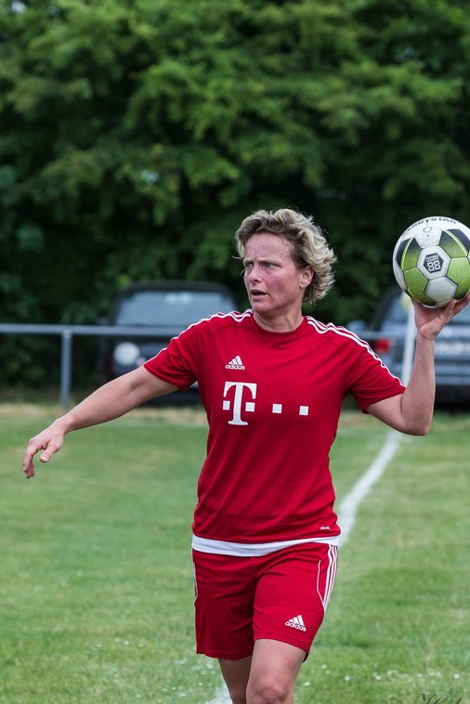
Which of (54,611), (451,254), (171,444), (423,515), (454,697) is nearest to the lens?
(451,254)

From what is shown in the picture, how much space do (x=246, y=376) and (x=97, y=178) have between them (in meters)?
37.9

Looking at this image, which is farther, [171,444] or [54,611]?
[171,444]

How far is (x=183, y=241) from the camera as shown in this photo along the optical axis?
164ft

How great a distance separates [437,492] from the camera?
92.1ft

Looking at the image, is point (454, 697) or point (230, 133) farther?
point (230, 133)

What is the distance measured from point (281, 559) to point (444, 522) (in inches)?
585

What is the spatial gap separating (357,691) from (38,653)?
1.86m

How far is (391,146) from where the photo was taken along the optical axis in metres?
49.0

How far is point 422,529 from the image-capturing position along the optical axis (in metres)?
23.6

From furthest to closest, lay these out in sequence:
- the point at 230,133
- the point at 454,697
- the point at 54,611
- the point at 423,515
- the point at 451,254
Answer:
the point at 230,133 > the point at 423,515 > the point at 54,611 > the point at 454,697 > the point at 451,254

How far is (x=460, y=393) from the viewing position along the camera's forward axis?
3996 cm

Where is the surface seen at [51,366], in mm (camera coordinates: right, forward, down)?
(-3148, 53868, 248)

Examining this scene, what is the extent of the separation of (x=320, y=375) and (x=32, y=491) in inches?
679

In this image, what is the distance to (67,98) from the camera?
47.8 m

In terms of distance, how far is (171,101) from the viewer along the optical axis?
47.2m

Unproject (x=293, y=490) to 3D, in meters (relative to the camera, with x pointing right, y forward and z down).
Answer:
(0.18, 9.69, 0.43)

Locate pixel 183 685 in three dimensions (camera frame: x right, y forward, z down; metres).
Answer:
(-0.23, 14.10, 1.50)

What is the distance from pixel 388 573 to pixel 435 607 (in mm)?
2042

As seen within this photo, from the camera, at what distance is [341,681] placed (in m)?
14.3

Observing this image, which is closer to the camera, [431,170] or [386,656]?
[386,656]

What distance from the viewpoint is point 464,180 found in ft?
173

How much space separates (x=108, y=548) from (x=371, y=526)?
10.2 ft
